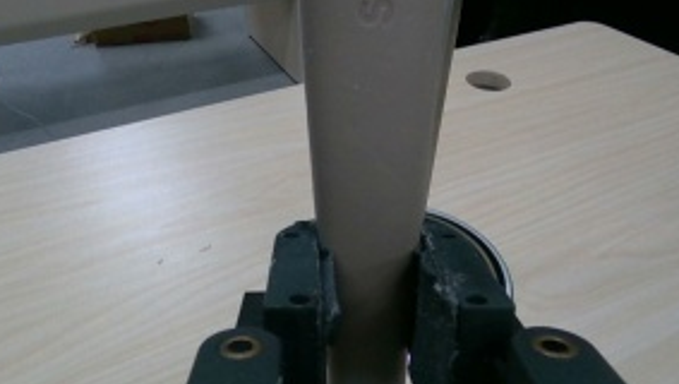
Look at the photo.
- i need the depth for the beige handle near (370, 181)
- 0.085 m
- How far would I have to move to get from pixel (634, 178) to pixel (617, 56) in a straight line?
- 0.269 m
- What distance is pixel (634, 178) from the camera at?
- 0.464 m
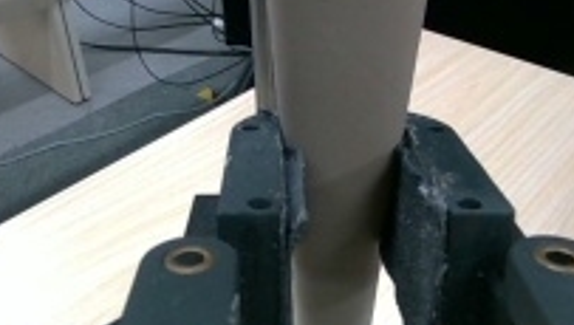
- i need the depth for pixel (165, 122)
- 1.760 m
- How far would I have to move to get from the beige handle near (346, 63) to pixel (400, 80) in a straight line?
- 0.009 m
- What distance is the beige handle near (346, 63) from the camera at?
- 0.084 m
